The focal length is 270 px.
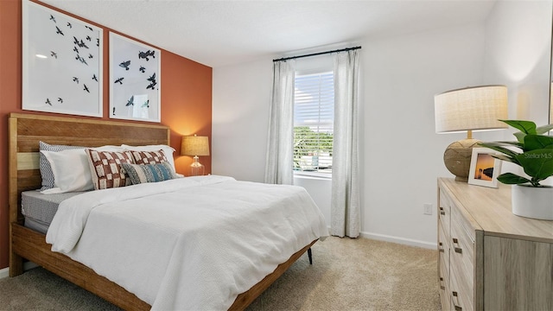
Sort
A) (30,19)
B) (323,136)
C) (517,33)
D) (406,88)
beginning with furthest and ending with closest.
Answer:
(323,136), (406,88), (30,19), (517,33)

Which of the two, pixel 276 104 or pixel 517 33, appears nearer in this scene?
pixel 517 33

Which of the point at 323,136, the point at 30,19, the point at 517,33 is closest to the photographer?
the point at 517,33

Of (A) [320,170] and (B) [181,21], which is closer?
(B) [181,21]

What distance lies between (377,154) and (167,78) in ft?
9.72

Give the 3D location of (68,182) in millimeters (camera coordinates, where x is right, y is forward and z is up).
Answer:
(-1774, 2275, -232)

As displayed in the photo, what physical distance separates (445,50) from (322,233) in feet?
7.74

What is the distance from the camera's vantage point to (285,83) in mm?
3719

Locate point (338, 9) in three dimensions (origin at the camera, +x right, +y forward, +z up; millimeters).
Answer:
(589, 2539, 1387)

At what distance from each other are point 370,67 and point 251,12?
5.11 feet

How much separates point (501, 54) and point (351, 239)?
2323 mm

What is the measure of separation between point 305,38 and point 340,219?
2.26 meters

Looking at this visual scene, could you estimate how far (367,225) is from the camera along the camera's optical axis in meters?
3.29

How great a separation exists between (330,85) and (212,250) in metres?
2.83

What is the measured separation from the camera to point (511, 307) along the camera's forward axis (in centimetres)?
77

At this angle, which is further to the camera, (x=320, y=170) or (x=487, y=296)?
(x=320, y=170)

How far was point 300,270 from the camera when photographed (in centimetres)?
238

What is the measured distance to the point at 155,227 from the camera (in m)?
1.43

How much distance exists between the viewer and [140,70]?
10.9ft

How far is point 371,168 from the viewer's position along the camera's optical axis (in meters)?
3.26

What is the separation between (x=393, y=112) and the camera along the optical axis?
3127 millimetres

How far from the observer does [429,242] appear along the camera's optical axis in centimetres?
297

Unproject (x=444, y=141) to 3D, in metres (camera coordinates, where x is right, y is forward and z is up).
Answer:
(1.82, 2.89, 0.15)
